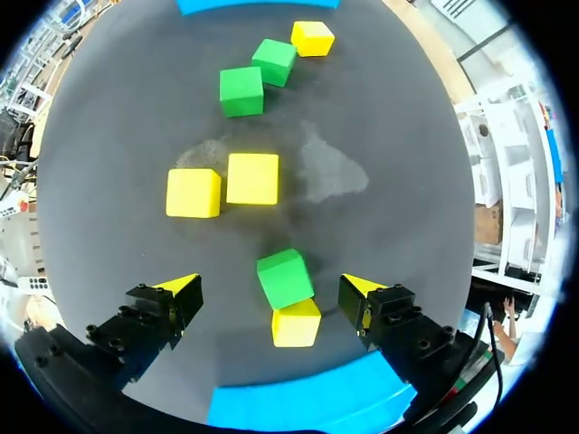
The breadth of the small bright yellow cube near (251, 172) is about 1.1 inches.
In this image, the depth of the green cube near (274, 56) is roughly 4.3 inches.
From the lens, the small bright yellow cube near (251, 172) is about 4.2 inches away.
